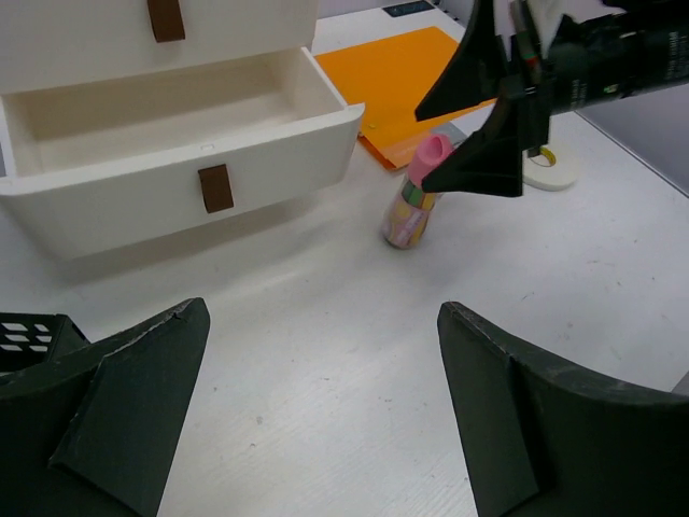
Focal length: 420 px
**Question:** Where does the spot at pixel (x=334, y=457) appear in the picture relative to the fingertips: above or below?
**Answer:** Below

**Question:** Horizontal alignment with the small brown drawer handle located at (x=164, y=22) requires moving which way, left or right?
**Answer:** Left

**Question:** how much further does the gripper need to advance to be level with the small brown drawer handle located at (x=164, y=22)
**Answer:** Roughly 0.233 m

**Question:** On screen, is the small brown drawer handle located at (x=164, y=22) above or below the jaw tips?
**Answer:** Above

